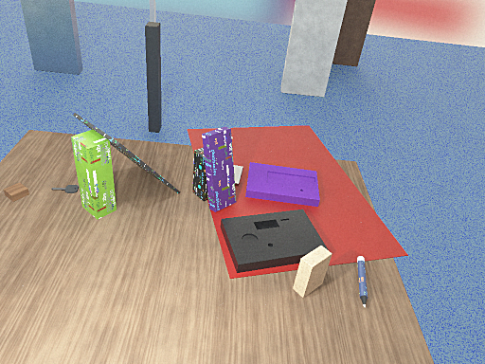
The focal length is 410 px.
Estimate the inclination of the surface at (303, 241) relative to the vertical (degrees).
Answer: 90
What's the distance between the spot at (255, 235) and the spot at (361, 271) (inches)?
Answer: 9.0
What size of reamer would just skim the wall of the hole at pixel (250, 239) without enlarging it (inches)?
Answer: 1.4
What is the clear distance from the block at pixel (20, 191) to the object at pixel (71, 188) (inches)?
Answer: 1.9
